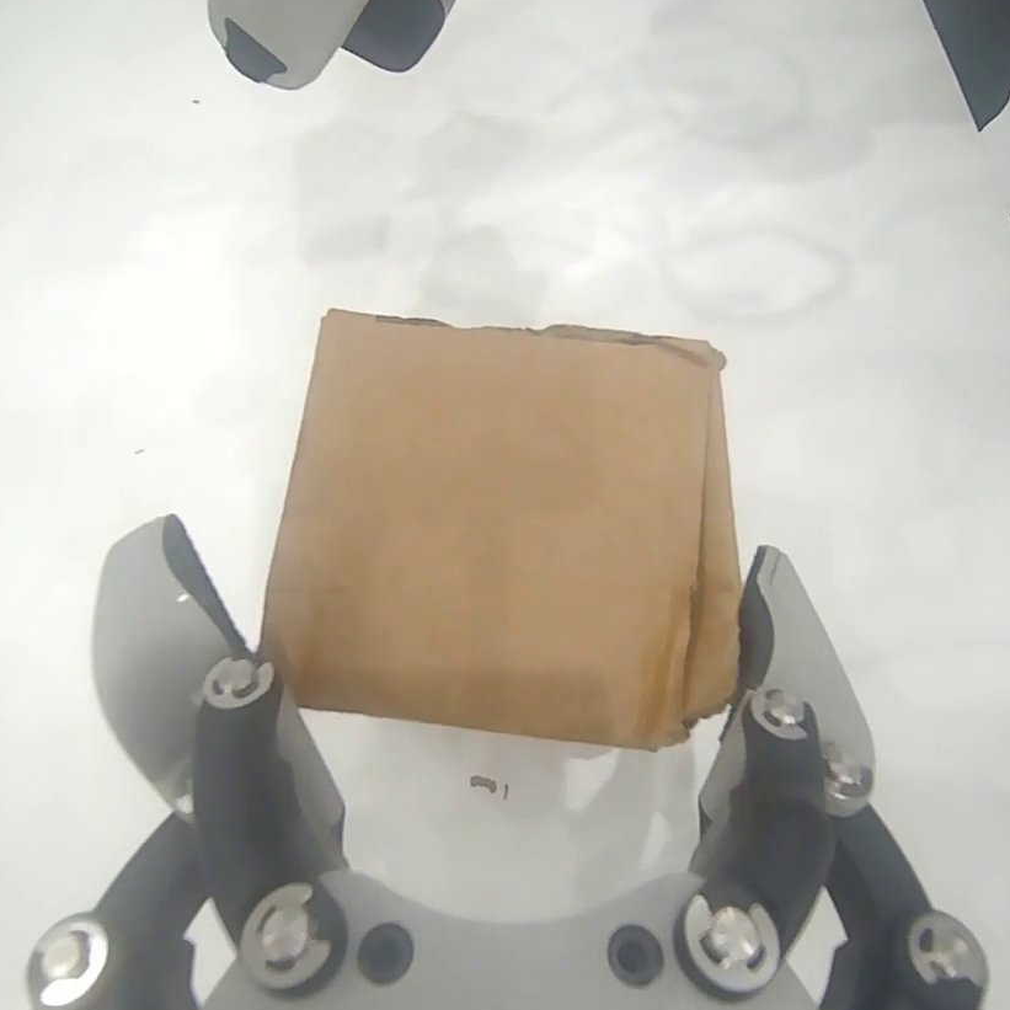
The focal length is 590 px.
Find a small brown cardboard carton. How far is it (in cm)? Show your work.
Location: (503, 513)
Edge pixels: (284, 502), (735, 553)
Span in pixels = sqrt((735 - 284)^2 + (553 - 502)^2) = 454 px
Physical span: about 8.5 cm
Depth = focal length * physical span / span in pixels = 590 * 8.5 / 454 = 11.0 cm
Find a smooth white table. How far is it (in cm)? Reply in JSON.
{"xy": [58, 268], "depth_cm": 23.4}
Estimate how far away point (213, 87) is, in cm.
25.6
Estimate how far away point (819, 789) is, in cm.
7.6
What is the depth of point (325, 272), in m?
0.225
